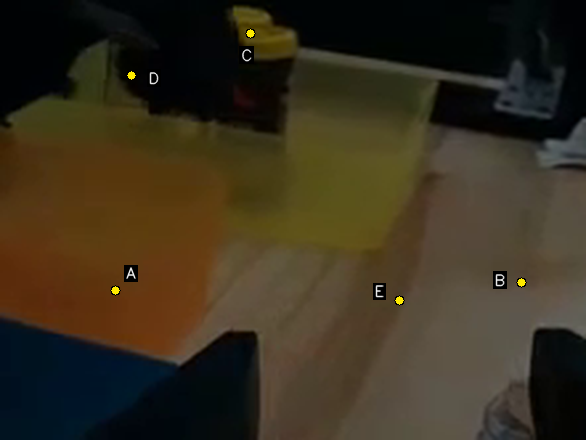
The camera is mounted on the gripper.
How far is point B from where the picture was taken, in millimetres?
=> 505 mm.
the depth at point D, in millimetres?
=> 253 mm.
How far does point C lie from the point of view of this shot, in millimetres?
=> 542 mm.
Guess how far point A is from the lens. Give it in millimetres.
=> 370 mm.
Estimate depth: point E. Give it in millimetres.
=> 477 mm.
